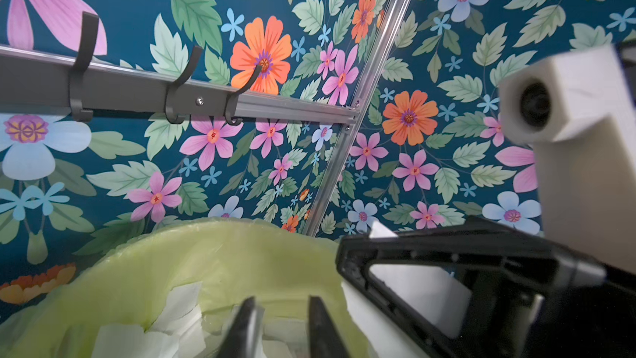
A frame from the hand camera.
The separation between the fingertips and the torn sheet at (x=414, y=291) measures 2.2 inches.
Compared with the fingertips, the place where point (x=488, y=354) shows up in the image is lower.
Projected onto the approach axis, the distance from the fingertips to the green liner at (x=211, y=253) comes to 5.3 inches.
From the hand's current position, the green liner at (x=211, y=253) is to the left.
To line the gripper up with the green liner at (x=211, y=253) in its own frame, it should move 3.1 inches left and 4.1 inches down.
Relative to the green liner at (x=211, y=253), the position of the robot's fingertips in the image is lower.
